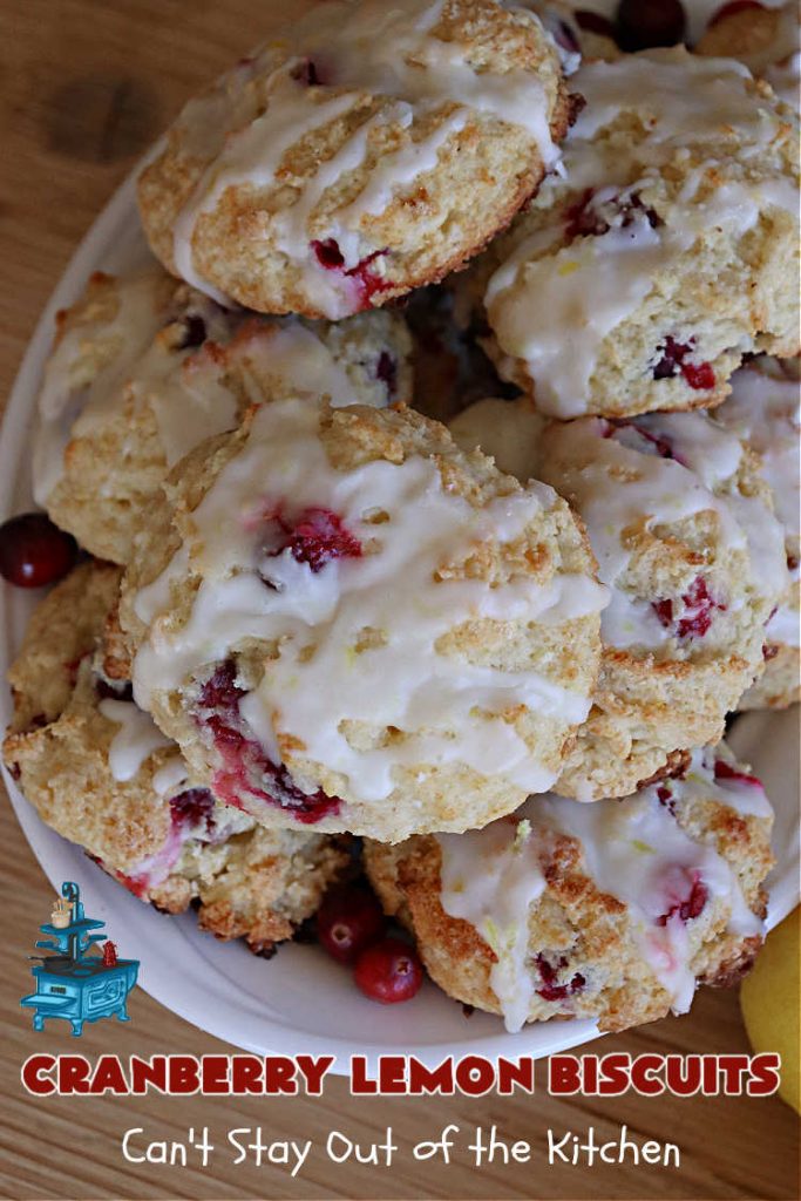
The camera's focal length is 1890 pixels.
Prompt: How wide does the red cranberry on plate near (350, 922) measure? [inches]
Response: 0.5

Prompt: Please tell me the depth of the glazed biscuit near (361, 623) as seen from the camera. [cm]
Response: 29.4

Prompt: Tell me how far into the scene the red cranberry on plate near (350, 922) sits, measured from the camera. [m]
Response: 0.362

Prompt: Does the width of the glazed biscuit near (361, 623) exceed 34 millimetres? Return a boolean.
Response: true

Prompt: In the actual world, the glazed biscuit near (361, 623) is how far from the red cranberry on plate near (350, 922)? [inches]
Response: 3.5

